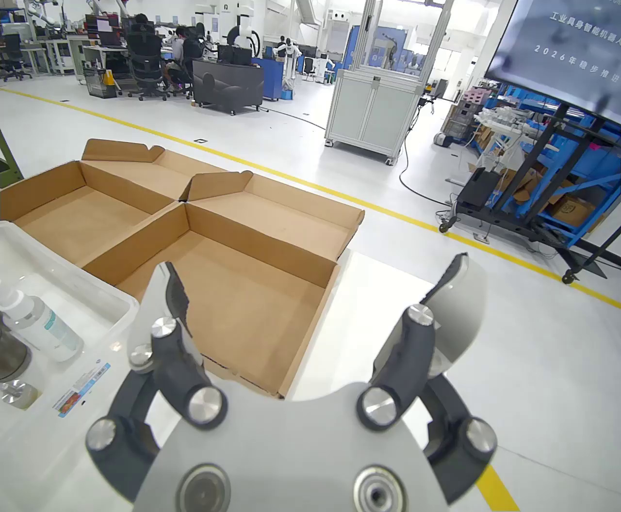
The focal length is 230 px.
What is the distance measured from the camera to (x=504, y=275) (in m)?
1.42

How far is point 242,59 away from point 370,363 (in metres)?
3.78

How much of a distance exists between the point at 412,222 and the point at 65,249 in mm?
1827

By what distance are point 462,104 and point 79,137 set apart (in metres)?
4.54

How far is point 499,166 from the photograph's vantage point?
1.58 metres

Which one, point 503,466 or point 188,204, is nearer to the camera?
point 188,204

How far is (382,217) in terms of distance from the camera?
1.71 metres

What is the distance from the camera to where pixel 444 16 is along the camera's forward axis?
1525 mm

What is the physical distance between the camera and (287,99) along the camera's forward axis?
4313 millimetres

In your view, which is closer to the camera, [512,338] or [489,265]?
[512,338]

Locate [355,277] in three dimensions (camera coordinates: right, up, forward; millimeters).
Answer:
(103, -61, 459)

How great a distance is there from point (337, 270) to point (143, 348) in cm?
31.1

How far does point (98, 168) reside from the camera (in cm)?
49.4

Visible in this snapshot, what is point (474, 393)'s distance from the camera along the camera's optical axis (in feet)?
2.83

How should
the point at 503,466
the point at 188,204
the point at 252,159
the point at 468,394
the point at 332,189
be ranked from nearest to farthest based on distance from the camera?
the point at 188,204 < the point at 503,466 < the point at 468,394 < the point at 332,189 < the point at 252,159

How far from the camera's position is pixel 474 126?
315.2 cm

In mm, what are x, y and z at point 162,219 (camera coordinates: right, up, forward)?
(-252, 49, 413)

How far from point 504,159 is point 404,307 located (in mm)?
1888

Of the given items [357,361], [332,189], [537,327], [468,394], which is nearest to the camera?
[357,361]

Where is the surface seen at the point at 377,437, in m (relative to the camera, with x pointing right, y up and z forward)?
(0.018, -0.045, 0.052)

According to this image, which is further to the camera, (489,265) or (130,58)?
(130,58)

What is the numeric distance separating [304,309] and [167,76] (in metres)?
4.49

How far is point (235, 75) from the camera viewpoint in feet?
9.20
